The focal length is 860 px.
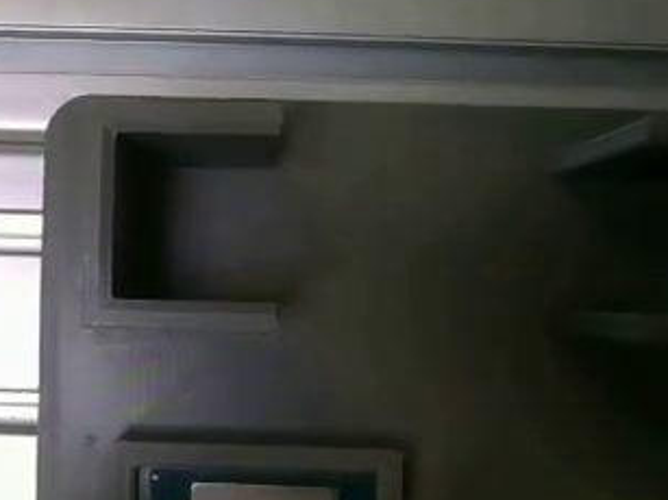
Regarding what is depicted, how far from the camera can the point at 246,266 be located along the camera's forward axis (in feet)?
0.592

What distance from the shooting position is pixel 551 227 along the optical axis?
19.0 cm

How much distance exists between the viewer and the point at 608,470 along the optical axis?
189mm

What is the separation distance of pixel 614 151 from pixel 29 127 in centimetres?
11.7

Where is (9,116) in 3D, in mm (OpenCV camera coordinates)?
(-70, -29, 182)

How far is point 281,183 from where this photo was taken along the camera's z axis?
0.183 meters

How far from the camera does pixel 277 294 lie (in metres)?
0.181

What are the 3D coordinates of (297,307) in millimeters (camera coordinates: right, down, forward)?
(-8, 12, 181)

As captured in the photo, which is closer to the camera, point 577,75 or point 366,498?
point 366,498

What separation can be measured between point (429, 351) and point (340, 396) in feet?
0.069

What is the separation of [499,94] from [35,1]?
0.335 feet

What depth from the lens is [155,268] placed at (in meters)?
0.177

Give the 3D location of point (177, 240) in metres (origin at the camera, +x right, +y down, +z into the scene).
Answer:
(-0.033, -0.002, 0.179)

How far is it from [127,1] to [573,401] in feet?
0.420

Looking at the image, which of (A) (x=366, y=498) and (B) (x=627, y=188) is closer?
(A) (x=366, y=498)

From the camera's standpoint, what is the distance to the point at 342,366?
182 millimetres

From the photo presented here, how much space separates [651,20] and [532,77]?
0.028m

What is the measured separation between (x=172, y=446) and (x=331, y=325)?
0.042 metres

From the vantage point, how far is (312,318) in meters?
0.182

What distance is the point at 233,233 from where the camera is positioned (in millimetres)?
180
